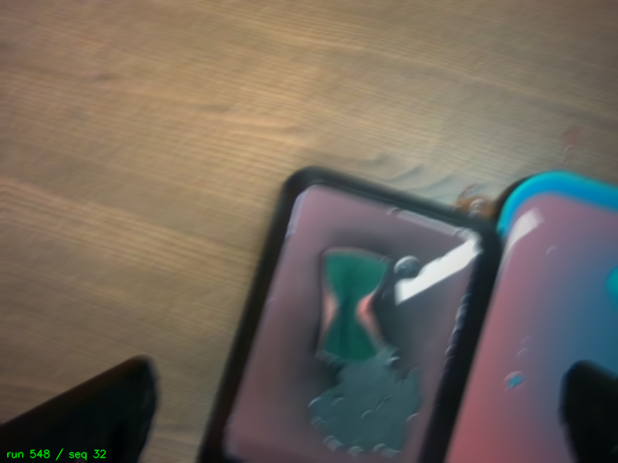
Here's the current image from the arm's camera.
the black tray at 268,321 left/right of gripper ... left
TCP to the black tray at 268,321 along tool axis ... 22.6 centimetres
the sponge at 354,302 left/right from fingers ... 0.4 centimetres left
